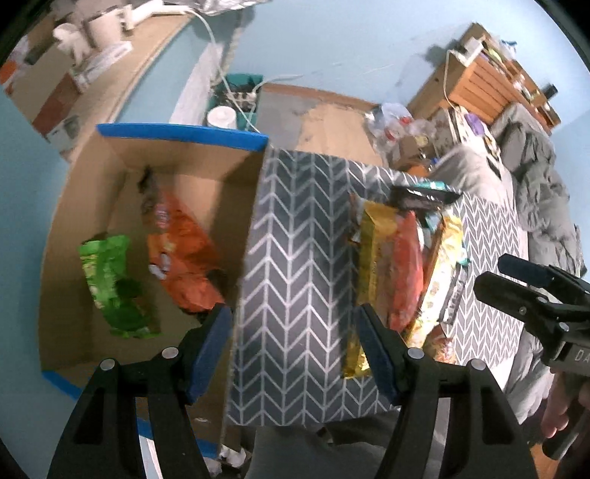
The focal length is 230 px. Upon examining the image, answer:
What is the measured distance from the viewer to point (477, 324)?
0.318 metres

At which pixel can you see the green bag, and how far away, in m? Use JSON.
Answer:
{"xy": [111, 287], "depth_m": 0.180}

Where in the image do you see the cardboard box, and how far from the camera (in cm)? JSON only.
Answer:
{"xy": [179, 134], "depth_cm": 19.5}

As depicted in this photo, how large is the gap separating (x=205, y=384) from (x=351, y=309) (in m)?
0.240

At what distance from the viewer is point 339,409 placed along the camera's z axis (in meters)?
0.247

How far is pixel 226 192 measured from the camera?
0.939ft

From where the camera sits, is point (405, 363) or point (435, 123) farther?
point (435, 123)

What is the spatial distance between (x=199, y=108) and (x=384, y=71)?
3.267 ft

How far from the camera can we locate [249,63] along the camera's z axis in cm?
97.6

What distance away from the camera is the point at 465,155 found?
0.807 metres

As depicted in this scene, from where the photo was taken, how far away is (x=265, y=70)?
103.2 centimetres

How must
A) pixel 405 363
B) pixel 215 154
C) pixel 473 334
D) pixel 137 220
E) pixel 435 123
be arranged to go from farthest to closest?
pixel 435 123
pixel 473 334
pixel 137 220
pixel 215 154
pixel 405 363

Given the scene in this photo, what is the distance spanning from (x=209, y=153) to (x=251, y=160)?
0.152 ft

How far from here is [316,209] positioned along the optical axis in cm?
30.8

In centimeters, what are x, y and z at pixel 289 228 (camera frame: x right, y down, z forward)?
(-0.7, -1.4, 29.5)

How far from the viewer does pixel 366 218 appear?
250mm

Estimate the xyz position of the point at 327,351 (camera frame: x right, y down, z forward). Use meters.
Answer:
(0.041, 0.140, 0.265)

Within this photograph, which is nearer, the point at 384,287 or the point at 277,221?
the point at 384,287

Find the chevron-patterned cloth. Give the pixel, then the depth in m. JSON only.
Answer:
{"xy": [297, 257], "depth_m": 0.288}
